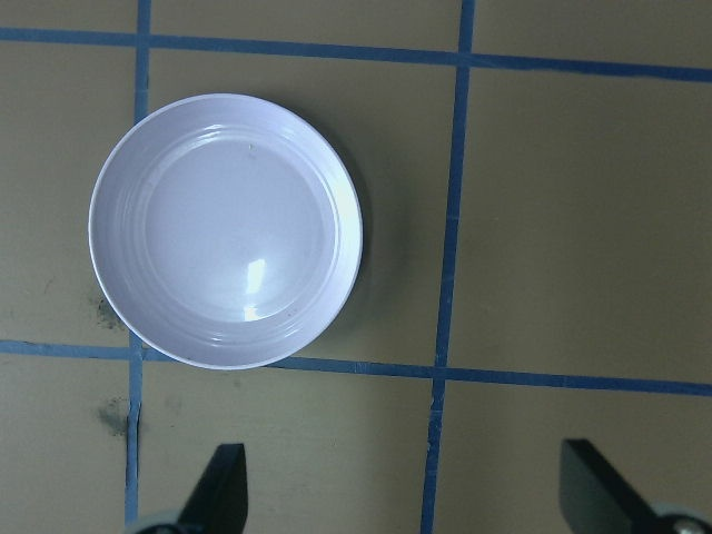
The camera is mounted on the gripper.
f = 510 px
Query: Estimate depth: the plate at (226, 216). Report lengths in mm. Leave out the unit.
Result: 397
Query: The plate at (226, 216) — how wide is it in reality (mm)? Leave out the unit.
Result: 200
